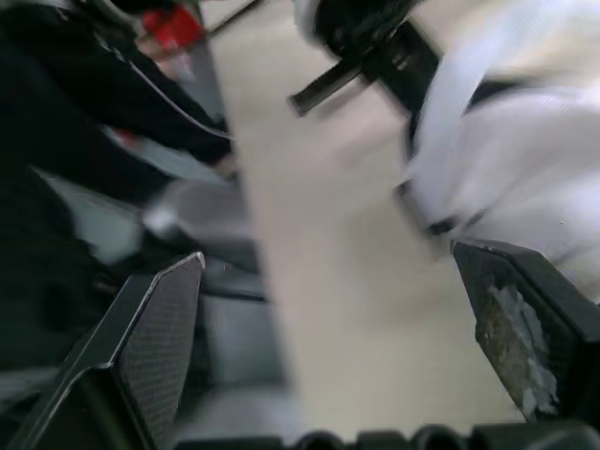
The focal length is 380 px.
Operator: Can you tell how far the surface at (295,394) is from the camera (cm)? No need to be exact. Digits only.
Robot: 22
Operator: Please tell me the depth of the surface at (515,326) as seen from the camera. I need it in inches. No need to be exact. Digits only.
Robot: 3
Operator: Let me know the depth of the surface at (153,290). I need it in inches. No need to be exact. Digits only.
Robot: 3
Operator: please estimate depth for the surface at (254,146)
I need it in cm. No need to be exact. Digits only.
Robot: 30
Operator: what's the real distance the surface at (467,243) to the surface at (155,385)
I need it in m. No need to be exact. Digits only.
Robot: 0.08
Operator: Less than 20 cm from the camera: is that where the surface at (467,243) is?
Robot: Yes
